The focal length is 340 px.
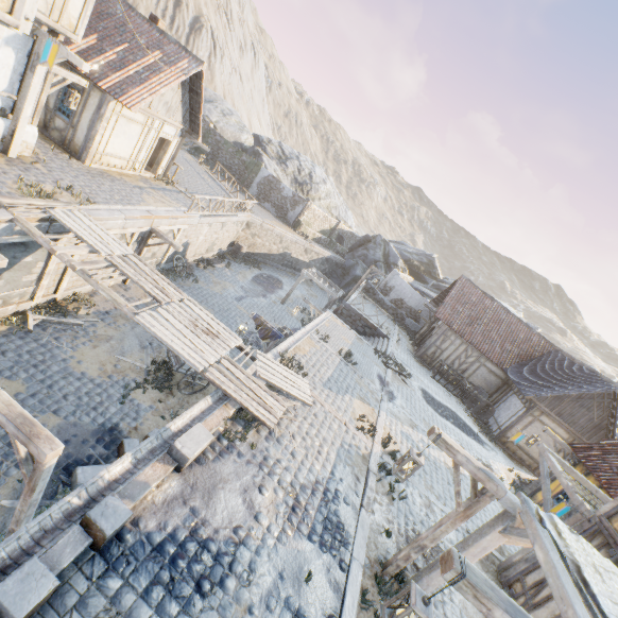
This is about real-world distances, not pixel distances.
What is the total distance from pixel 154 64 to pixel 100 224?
7.93 meters

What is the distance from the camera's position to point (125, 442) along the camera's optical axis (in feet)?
28.2

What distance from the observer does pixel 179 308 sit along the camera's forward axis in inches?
363

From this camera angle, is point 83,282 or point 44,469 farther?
point 83,282

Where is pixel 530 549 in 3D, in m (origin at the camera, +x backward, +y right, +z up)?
(-8.85, 5.75, -6.27)

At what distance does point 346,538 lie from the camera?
22.2 feet

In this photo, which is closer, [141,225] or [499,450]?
[141,225]

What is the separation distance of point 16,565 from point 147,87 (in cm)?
1559

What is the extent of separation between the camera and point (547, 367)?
20463 mm

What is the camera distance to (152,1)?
48.6 m

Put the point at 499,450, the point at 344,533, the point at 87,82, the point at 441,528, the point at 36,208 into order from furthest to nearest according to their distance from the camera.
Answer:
the point at 499,450, the point at 87,82, the point at 36,208, the point at 344,533, the point at 441,528

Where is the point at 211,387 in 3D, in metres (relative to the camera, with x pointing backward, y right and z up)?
(-13.02, -3.79, -3.05)

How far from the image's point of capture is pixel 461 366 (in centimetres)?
2255

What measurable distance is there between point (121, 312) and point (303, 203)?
24284mm

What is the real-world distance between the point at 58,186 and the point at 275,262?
2153 cm

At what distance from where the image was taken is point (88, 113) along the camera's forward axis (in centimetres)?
1328

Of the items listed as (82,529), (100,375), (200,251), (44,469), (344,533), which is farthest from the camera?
(200,251)

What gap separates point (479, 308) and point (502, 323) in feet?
5.87

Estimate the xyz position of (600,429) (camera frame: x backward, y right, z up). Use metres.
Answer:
(-17.28, 14.56, -6.06)

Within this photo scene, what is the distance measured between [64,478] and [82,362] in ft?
12.6

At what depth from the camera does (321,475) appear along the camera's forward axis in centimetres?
781

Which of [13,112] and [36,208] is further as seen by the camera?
[13,112]

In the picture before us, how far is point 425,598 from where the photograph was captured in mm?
3432
